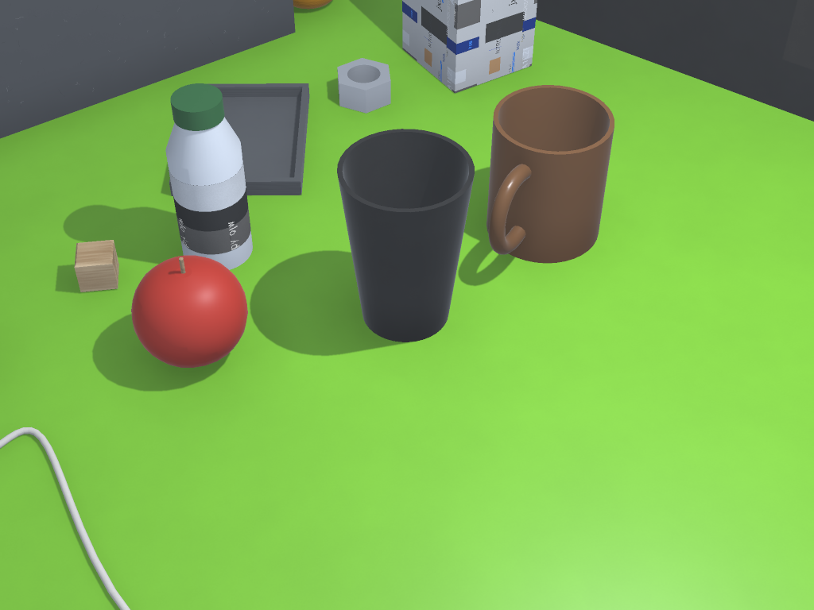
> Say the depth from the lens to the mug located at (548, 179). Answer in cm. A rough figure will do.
71
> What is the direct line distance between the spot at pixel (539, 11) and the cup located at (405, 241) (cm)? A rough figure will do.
55
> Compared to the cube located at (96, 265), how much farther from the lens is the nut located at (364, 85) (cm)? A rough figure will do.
15
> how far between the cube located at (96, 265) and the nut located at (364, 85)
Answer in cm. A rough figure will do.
26
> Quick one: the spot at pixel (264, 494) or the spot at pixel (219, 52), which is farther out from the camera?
spot at pixel (219, 52)
